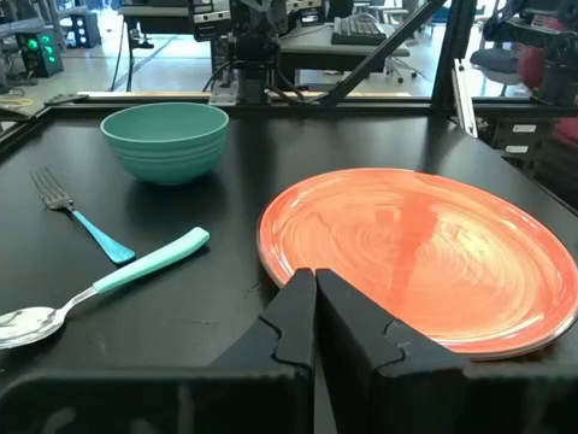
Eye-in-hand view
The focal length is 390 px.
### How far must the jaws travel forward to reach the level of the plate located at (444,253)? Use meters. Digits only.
0.227

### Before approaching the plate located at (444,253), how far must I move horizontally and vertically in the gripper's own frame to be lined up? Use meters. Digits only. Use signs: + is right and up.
(0.138, -0.094)

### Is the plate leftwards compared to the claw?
no

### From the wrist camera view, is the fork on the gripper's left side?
yes

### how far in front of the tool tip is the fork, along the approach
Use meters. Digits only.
0.335

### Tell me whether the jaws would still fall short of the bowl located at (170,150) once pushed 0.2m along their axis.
yes

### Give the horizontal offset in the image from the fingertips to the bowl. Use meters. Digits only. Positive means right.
-0.132

